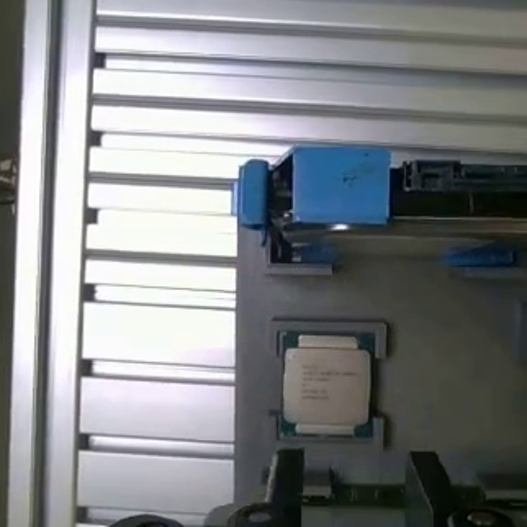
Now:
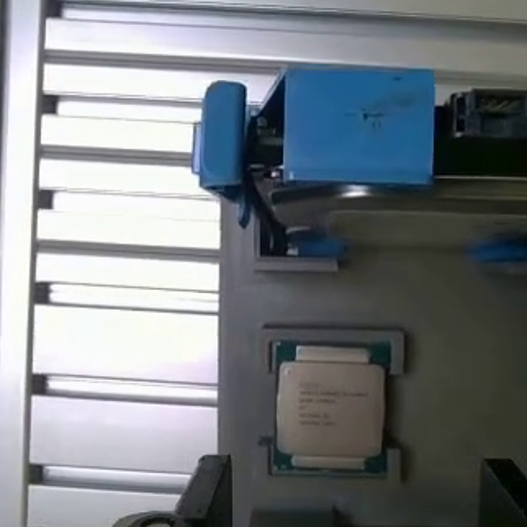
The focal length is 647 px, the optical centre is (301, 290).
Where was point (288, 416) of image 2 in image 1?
[293, 392]
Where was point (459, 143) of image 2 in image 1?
[407, 195]
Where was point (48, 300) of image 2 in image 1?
[94, 298]
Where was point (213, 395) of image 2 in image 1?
[231, 376]
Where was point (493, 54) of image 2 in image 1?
[459, 97]
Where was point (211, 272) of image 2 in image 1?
[230, 275]
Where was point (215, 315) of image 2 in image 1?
[232, 310]
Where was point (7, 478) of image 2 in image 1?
[61, 446]
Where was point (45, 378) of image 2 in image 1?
[91, 363]
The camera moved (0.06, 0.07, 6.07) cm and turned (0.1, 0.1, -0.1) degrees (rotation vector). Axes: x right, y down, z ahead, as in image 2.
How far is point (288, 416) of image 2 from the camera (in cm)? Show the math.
Same point in image 1: (293, 392)
Lens distortion: small
Without the rotation = (293, 392) rotated by (-0.1, -0.1, 0.1) degrees = (292, 393)
Parallax in y = 393 − 416 = -23 px
Pixels from centre = 393 − 290 = 103 px
Depth = (focal length × move down − pixels from centre × move ahead) / parallax = (647 × 0.07 − 103 × 6.07) / (-23) = (45.29 − 625.21) / (-23) = -579.92 / (-23) = 25.2 cm
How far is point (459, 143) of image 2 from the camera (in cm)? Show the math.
Same point in image 1: (407, 195)
Lens distortion: small
Without the rotation = (407, 195) rotated by (-0.1, -0.1, 0.1) degrees = (406, 196)
Parallax in x = 406 − 459 = -53 px
Pixels from centre = 406 − 301 = 105 px
Depth = (focal length × move right − pixels from centre × move ahead) / parallax = (647 × 0.06 − 105 × 6.07) / (-53) = (38.82 − 637.35) / (-53) = -598.53 / (-53) = 11.3 cm
